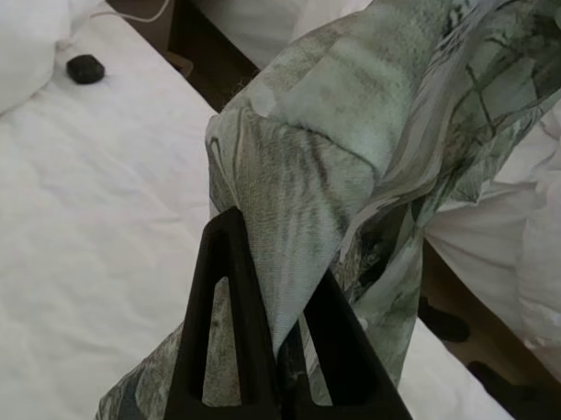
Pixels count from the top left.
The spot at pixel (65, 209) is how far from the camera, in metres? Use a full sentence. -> The spot at pixel (65, 209) is at a depth of 0.739 m.
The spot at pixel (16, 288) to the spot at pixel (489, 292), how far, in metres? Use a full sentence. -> A straight line from the spot at pixel (16, 288) to the spot at pixel (489, 292) would be 0.915 m long.
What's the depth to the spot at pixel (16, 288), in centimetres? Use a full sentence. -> The distance between the lens and the spot at pixel (16, 288) is 63.7 cm.
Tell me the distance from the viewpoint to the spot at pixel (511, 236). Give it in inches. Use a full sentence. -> The spot at pixel (511, 236) is at a depth of 45.3 in.
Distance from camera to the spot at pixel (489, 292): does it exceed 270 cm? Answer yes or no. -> No.
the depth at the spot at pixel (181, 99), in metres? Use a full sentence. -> The spot at pixel (181, 99) lies at roughly 0.991 m from the camera.
